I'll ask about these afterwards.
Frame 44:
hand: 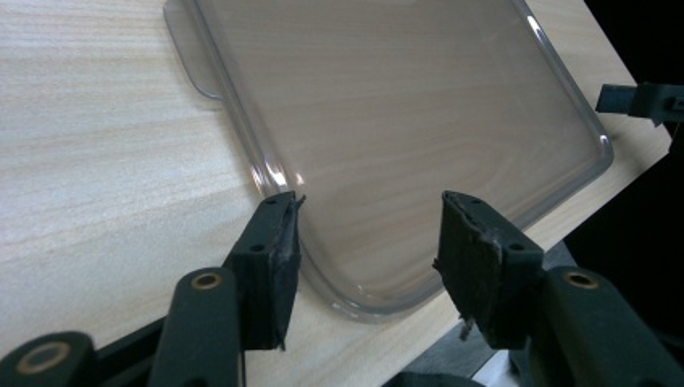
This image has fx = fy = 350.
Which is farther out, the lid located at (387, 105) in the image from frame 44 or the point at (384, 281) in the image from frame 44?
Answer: lid located at (387, 105) in the image from frame 44
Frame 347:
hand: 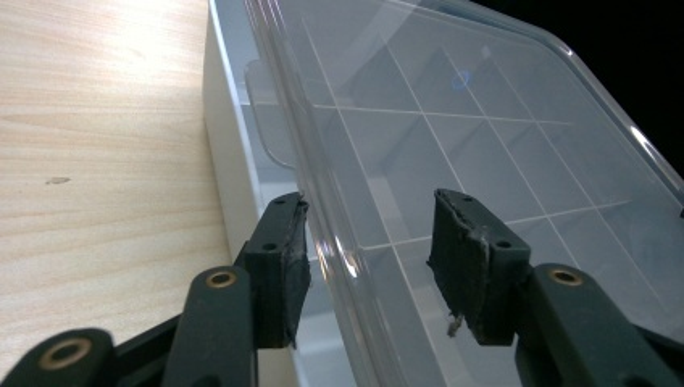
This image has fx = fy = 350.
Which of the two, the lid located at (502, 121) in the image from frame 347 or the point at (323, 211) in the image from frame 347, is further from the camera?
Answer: lid located at (502, 121) in the image from frame 347
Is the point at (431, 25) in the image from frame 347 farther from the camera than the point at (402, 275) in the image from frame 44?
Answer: Yes
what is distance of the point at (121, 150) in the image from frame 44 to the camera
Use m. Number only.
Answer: 0.106
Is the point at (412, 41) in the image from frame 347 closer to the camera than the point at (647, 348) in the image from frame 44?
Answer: No
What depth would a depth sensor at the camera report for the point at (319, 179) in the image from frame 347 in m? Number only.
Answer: 0.097
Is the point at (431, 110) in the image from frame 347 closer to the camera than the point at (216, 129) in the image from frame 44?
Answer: No
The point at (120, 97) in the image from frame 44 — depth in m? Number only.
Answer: 0.111
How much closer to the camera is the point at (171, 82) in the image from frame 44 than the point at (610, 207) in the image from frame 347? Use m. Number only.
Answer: 0.118
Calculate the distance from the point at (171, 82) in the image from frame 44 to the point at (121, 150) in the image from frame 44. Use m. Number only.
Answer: 0.031
